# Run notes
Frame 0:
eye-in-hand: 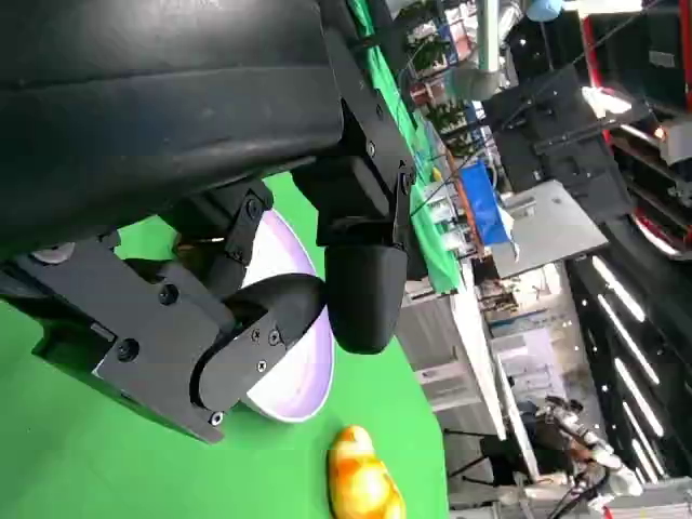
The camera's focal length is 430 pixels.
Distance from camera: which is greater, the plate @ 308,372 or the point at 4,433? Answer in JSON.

{"answer": "plate @ 308,372"}

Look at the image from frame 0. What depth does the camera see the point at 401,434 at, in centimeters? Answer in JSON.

{"answer_cm": 56.6}

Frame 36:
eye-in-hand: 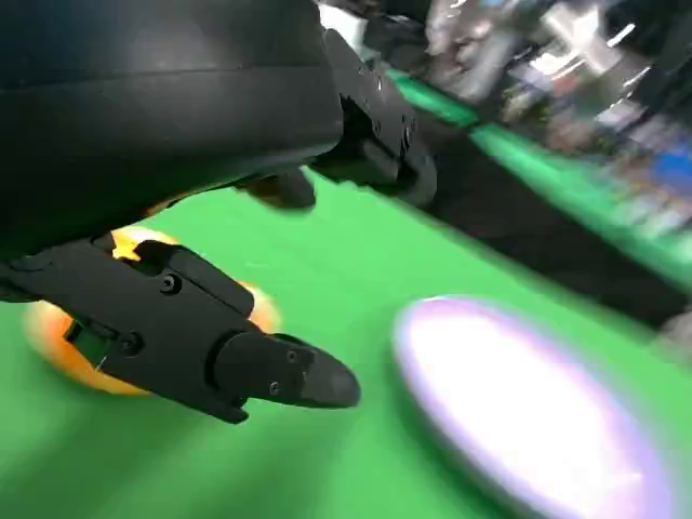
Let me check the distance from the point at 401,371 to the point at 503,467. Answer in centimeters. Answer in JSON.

{"answer_cm": 7.6}

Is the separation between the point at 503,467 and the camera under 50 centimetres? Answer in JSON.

{"answer": true}

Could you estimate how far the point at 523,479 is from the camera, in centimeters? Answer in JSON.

{"answer_cm": 21.5}

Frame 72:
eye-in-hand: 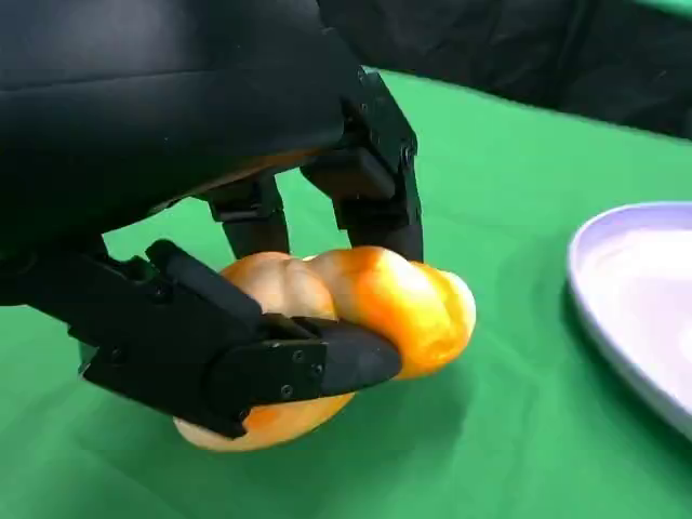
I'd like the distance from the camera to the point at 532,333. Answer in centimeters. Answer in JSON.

{"answer_cm": 19.4}

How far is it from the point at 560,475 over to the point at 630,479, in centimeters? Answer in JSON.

{"answer_cm": 2.5}

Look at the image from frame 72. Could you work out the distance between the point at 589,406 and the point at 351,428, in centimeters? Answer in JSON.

{"answer_cm": 9.4}

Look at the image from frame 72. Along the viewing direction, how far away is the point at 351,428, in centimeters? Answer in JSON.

{"answer_cm": 15.3}

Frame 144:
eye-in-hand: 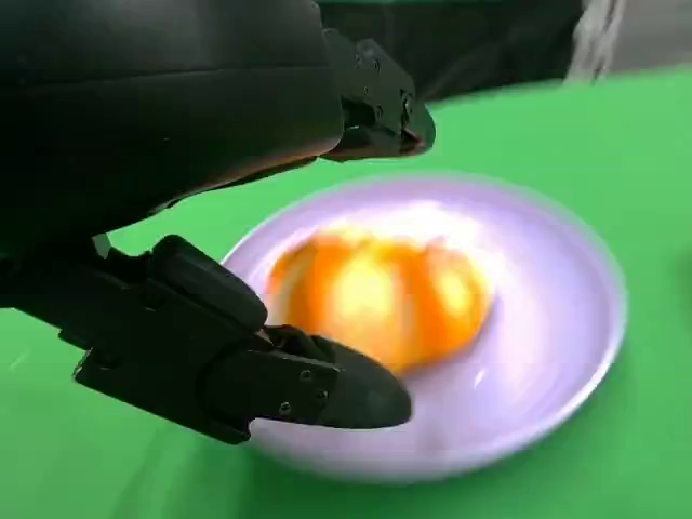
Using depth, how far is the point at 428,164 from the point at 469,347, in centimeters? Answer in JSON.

{"answer_cm": 19.8}

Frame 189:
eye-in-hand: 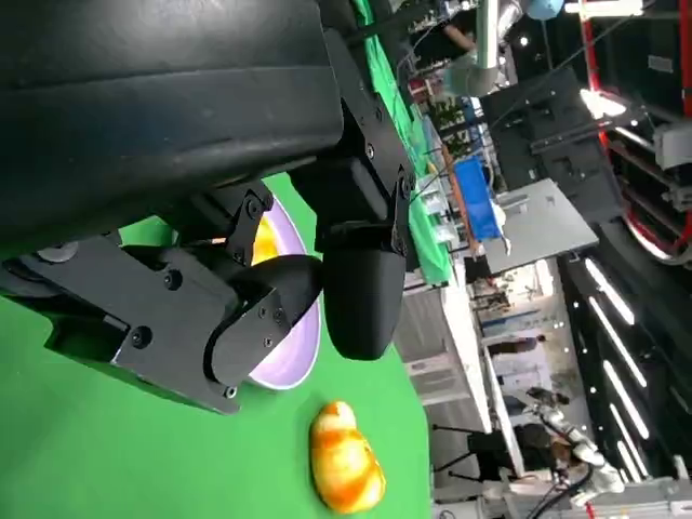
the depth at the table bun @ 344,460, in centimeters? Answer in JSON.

{"answer_cm": 35.7}

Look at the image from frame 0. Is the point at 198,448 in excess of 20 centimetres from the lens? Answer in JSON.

{"answer": true}

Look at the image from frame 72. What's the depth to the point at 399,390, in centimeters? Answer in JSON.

{"answer_cm": 16.7}

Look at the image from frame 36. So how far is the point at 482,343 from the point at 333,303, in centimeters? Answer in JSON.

{"answer_cm": 11.4}

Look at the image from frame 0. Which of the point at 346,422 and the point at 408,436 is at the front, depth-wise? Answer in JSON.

{"answer": "point at 346,422"}

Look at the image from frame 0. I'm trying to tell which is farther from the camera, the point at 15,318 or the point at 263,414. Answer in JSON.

{"answer": "point at 263,414"}

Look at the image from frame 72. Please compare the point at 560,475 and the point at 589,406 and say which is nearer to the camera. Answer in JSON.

{"answer": "point at 560,475"}

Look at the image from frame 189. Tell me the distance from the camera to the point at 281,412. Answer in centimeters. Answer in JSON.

{"answer_cm": 35.0}

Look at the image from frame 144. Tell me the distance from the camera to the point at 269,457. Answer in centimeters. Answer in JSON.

{"answer_cm": 16.8}

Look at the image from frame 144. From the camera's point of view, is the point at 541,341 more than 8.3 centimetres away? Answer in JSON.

{"answer": true}

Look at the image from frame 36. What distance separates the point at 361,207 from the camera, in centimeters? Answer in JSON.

{"answer_cm": 48.4}

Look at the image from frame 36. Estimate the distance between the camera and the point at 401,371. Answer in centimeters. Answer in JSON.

{"answer_cm": 26.3}

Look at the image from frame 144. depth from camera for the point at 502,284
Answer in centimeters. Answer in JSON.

{"answer_cm": 22.8}

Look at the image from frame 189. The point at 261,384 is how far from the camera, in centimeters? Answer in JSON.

{"answer_cm": 31.3}

